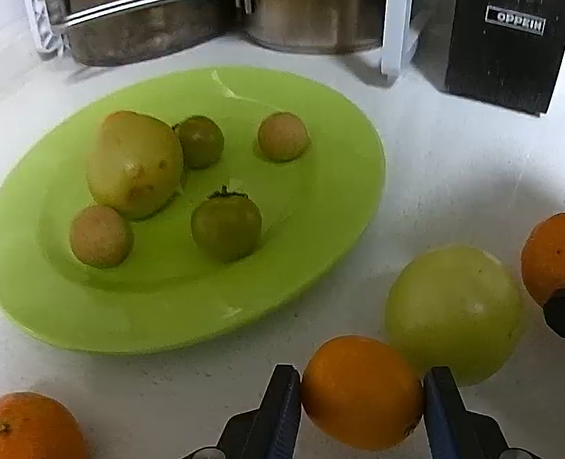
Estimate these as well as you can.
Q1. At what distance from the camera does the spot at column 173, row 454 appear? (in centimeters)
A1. 13.6 centimeters

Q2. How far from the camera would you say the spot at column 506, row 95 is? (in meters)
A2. 0.278 meters

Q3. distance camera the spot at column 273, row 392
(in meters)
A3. 0.101 meters

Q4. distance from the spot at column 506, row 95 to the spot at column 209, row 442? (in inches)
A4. 11.4 inches

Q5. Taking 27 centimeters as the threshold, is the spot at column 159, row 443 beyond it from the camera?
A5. nope

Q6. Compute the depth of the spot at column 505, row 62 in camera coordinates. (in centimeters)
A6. 26.4 centimeters

